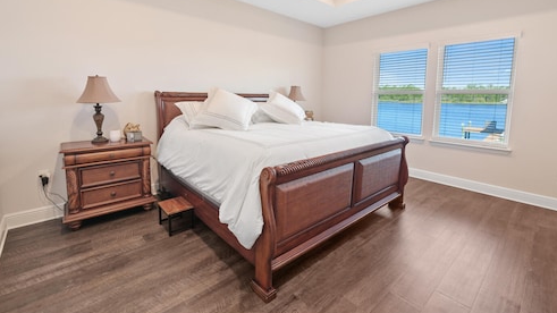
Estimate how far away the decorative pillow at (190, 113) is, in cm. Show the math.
Opposite edges: (174, 104), (203, 104)
True size ≈ 34.0 cm
Size in the image = 203 − 174 = 29 px
Focal length ≈ 260 px
Depth = focal length × true size ÷ size in the image = 260 × 34.0 ÷ 29 = 304.8 cm
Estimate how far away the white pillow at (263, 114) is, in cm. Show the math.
Opposite edges: (251, 121), (275, 121)
True size ≈ 32.6 cm
Size in the image = 275 − 251 = 24 px
Depth = focal length × true size ÷ size in the image = 260 × 32.6 ÷ 24 = 353.2 cm
